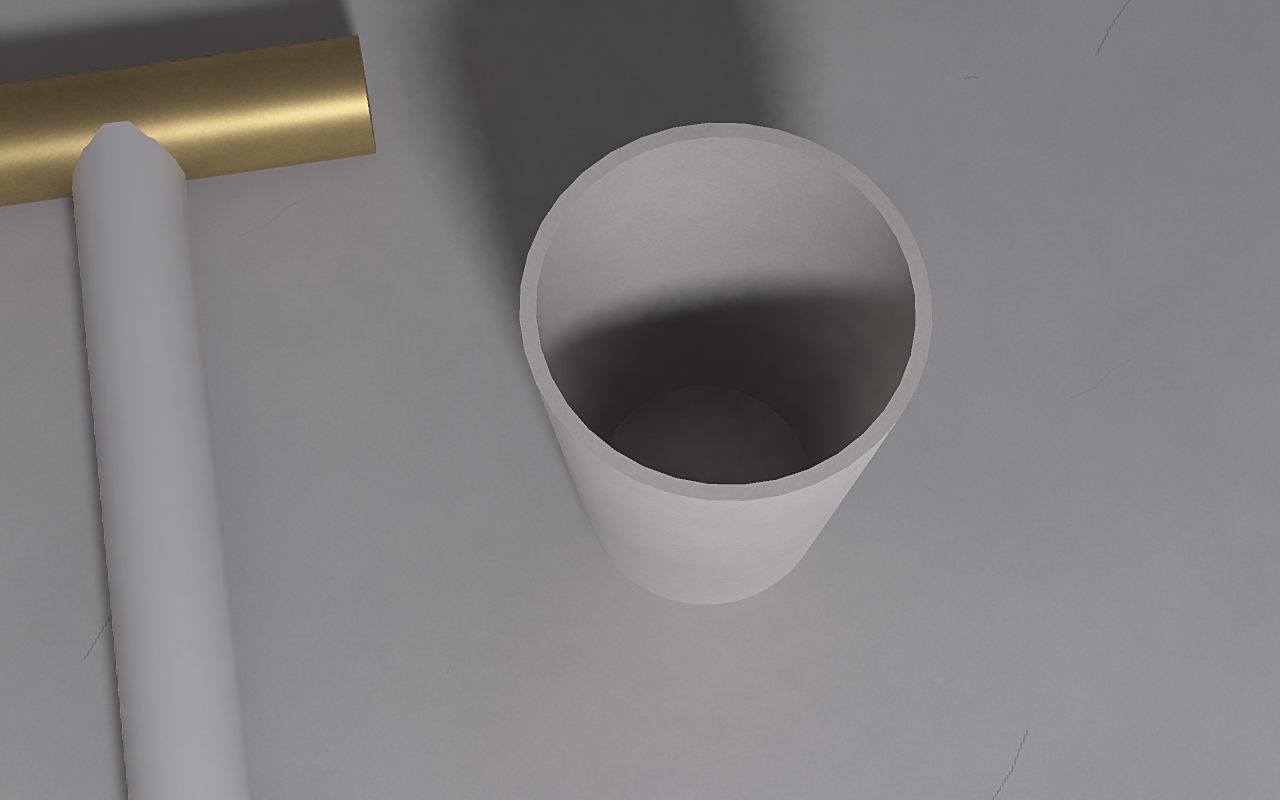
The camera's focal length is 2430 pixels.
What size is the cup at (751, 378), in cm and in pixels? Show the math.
Real size: about 7.3 cm
Edge pixels: (538, 230), (869, 460)
Apparent size = sqrt((869 - 538)^2 + (460 - 230)^2) = 403 px
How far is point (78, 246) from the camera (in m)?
0.530
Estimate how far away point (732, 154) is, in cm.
45.4
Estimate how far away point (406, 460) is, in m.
0.530
